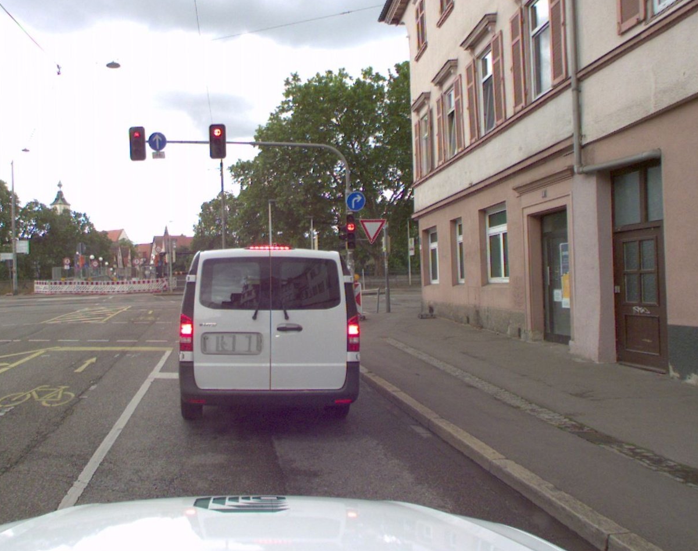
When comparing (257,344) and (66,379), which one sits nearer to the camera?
(257,344)

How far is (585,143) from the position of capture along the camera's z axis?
10257mm

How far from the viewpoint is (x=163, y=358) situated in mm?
10100

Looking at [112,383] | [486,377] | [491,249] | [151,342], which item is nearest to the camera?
[112,383]

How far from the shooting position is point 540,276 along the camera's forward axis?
1234cm

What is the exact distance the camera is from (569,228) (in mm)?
10858

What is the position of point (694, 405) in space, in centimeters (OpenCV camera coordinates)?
(360, 140, 705)

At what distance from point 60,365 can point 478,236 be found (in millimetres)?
10368

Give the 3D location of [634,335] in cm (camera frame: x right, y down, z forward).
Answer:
(415, 91, 970)

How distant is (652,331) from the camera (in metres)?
9.40

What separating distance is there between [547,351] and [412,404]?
499 centimetres

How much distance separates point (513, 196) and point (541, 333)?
2897mm

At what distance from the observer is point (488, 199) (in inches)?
564

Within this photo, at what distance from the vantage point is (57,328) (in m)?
14.5

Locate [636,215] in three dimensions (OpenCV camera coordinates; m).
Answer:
(4.16, -0.88, 9.65)

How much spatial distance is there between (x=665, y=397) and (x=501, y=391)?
1.74 meters

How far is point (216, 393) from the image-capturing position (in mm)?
5306

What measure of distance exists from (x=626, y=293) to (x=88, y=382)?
27.5 feet

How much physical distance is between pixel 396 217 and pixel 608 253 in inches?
1654

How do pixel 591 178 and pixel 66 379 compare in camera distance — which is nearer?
pixel 66 379

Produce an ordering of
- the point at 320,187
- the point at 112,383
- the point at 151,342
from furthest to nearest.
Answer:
1. the point at 320,187
2. the point at 151,342
3. the point at 112,383

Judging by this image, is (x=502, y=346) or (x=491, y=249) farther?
(x=491, y=249)

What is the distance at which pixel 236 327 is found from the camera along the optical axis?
544cm
